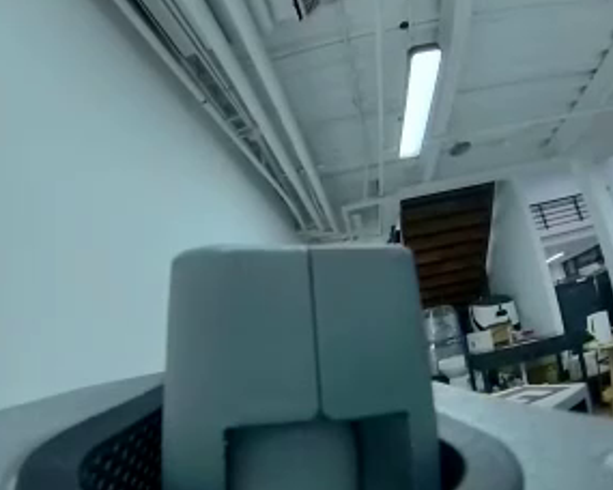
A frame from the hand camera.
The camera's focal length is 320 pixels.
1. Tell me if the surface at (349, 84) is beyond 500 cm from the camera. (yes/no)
No.
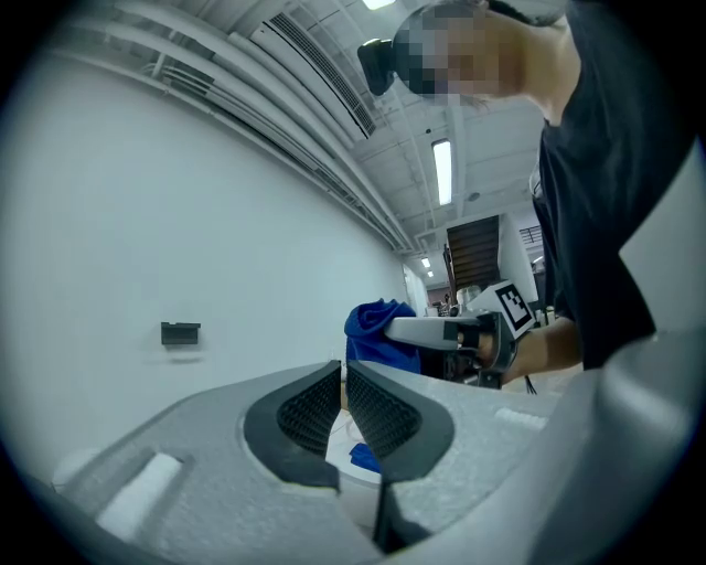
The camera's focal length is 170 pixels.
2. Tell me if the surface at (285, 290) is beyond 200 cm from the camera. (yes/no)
No.
